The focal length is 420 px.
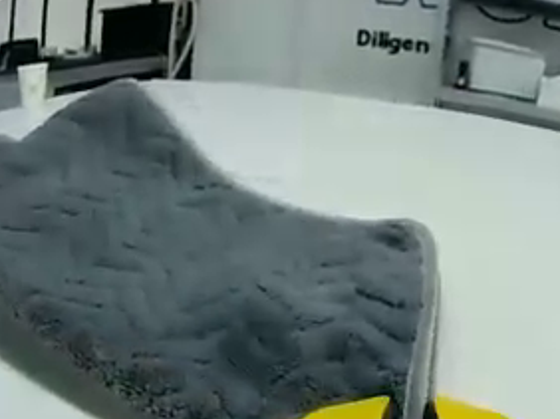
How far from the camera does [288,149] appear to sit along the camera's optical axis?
1.493ft

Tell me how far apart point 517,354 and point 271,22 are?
9.242 ft

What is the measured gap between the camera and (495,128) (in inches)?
27.40

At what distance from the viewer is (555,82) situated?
166.0cm

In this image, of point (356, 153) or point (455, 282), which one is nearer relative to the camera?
point (455, 282)

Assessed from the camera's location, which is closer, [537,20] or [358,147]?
[358,147]

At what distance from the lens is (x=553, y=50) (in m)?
1.970

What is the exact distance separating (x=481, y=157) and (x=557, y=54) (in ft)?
7.190

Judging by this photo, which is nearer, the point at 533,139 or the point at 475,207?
the point at 475,207

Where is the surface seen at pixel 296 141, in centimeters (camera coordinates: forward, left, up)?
(49.4, -1.9, 7.9)

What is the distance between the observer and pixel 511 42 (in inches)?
81.63

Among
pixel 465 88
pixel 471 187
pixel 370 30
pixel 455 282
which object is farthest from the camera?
pixel 370 30

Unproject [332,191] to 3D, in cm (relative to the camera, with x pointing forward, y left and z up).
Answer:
(33.9, -4.3, 1.4)

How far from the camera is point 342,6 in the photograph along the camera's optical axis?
2455mm

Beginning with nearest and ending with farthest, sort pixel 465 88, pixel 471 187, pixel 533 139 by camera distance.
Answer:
pixel 471 187
pixel 533 139
pixel 465 88

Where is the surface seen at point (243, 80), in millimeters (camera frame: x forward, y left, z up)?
(2852, 286, 888)

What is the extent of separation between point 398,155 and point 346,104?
37.1 cm

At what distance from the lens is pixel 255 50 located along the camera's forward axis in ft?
9.018

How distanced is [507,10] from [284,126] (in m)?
2.209

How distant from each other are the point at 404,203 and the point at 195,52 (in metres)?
2.894

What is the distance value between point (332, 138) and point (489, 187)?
0.720ft

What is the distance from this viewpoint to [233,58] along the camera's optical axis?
2.815m

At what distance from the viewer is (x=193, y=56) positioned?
9.512 ft
